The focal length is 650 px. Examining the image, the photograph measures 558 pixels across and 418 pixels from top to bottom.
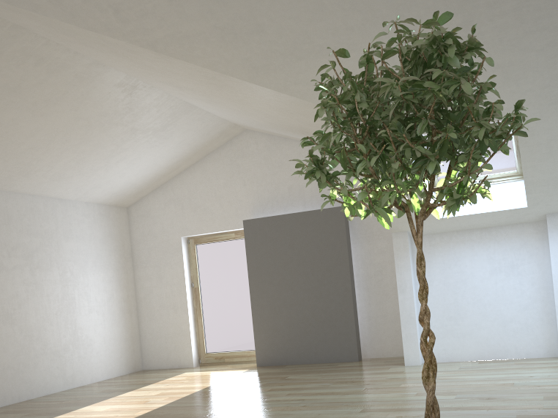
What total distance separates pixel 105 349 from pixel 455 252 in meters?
5.51

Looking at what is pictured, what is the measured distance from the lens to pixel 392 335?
9.26 metres

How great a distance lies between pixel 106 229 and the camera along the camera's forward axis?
10.5 metres

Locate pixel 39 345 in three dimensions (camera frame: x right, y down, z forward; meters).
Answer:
(-3.26, 1.85, 8.74)

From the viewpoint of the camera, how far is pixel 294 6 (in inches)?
197

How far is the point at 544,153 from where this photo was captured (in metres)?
6.54

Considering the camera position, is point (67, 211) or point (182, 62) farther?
point (67, 211)

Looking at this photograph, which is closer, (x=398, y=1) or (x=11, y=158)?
(x=398, y=1)

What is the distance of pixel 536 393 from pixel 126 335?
6926mm

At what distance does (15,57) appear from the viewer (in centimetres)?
640

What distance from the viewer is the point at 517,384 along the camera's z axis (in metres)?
6.06

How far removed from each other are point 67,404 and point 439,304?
477 cm

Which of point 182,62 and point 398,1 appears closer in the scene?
point 398,1

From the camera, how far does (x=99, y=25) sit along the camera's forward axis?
17.4 ft

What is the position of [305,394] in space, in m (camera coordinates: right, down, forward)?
(0.28, 1.95, 6.65)

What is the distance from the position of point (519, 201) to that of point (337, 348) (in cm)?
329

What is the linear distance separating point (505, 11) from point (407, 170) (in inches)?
130

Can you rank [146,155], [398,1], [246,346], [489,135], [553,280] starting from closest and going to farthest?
[489,135], [398,1], [553,280], [146,155], [246,346]

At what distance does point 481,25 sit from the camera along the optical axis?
5.06 metres

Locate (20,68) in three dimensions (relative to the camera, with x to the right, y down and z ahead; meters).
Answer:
(-2.52, -1.36, 6.58)

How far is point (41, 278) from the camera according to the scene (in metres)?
8.99

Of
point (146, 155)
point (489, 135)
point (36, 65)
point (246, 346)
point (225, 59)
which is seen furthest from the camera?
point (246, 346)

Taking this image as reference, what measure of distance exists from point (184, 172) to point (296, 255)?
251 cm
